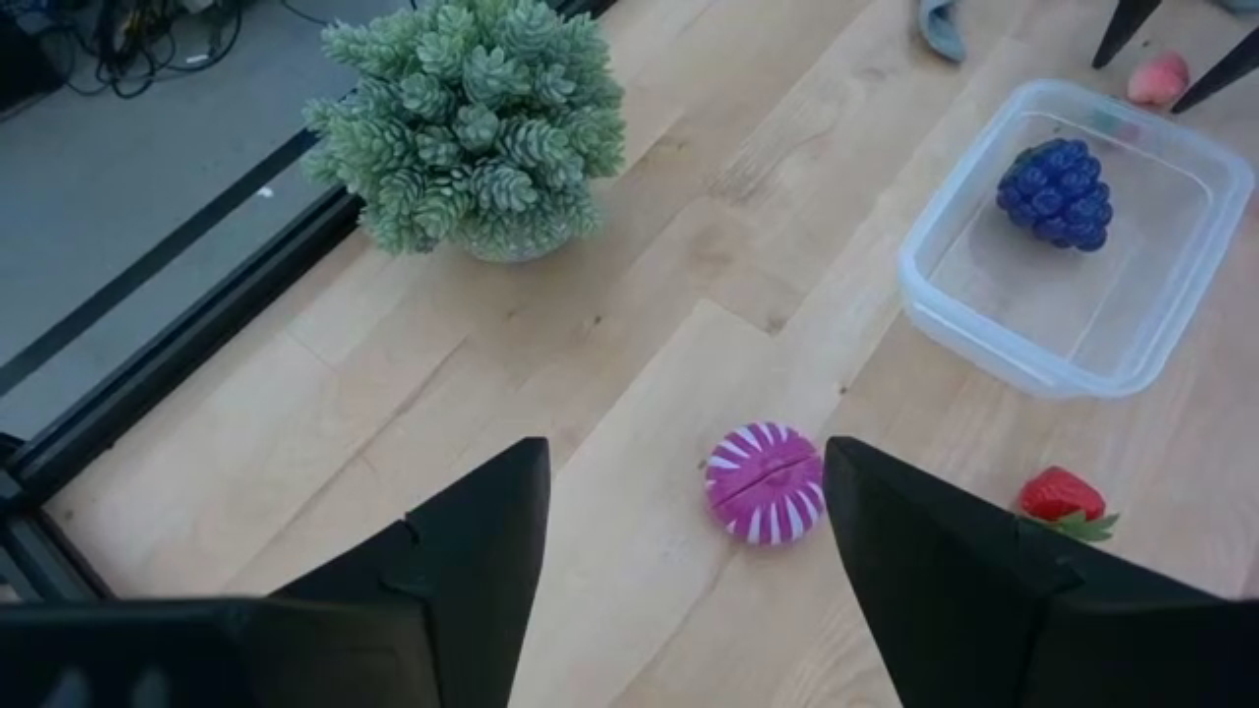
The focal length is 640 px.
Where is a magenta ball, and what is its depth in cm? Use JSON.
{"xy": [766, 484], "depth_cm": 27.5}
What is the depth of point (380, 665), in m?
0.049
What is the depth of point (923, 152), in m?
0.399
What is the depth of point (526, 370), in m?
0.347
